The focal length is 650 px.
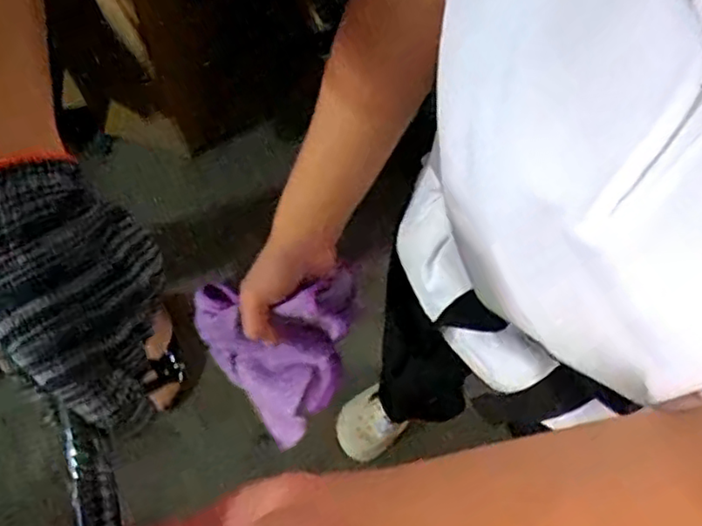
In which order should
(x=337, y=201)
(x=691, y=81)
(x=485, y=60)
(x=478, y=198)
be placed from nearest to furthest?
(x=691, y=81)
(x=485, y=60)
(x=478, y=198)
(x=337, y=201)

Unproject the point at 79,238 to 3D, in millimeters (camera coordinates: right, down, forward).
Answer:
(-127, -12, 301)

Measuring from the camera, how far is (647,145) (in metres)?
0.25

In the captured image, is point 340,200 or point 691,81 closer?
point 691,81

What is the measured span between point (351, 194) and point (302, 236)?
51 mm

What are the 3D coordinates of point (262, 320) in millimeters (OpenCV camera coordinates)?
(-71, 46, 517)

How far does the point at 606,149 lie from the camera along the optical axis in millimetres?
259

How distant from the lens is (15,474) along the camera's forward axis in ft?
3.83

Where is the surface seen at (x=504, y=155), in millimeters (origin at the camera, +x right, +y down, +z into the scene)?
(71, -50, 298)

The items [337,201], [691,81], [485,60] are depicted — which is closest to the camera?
[691,81]

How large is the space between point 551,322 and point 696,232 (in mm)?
110

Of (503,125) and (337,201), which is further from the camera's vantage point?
(337,201)

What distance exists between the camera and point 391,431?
3.991 ft

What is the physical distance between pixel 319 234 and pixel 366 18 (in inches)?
6.53

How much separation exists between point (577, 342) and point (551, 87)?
0.14 m

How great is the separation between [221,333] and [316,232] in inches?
4.47

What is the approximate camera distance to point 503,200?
316 millimetres

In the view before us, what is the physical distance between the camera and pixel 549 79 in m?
0.26

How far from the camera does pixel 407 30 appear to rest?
1.489 ft

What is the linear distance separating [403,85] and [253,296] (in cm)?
19.8

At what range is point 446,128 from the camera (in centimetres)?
34.1

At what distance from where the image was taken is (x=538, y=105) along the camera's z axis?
0.27 meters

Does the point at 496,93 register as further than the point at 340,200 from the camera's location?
No
